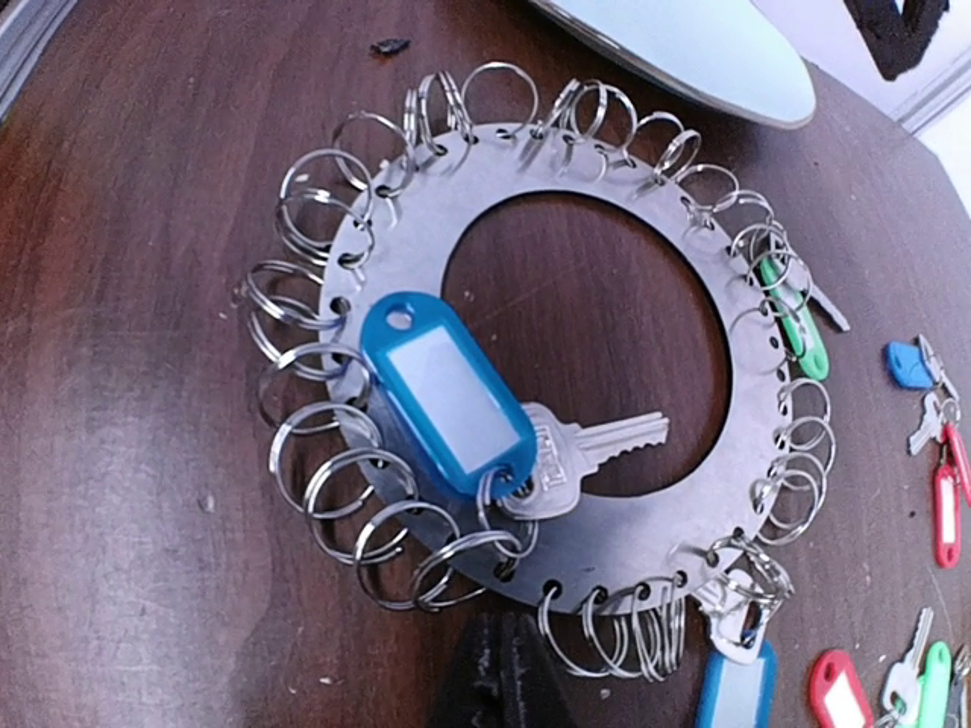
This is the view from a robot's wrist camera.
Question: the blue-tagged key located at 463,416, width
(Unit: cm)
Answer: 2.2 cm

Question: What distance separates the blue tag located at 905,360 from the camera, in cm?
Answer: 18.6 cm

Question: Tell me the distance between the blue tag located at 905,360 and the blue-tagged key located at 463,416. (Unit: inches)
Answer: 8.5 in

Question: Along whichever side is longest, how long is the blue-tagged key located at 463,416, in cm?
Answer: 4.8 cm

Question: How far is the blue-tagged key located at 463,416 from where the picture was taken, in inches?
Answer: 4.0 in

